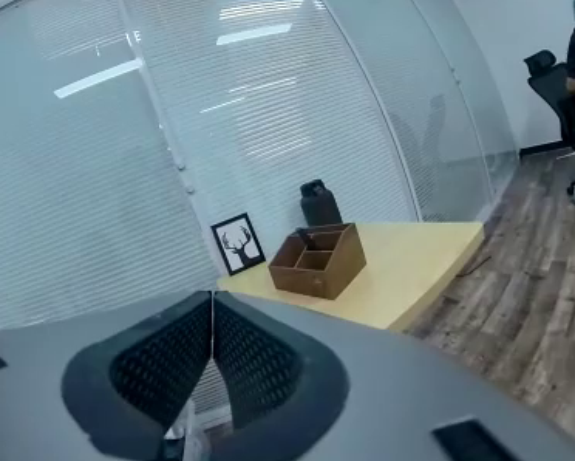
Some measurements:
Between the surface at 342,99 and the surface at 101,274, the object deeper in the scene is the surface at 342,99.
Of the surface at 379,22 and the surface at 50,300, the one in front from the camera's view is the surface at 50,300.
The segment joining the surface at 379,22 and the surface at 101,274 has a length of 2.09 m.
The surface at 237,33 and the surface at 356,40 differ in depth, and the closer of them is the surface at 237,33.
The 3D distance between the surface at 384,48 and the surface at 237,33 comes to 0.94 m.
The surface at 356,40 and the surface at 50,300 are 2.01 m apart.
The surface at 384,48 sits 1.19 m from the camera.
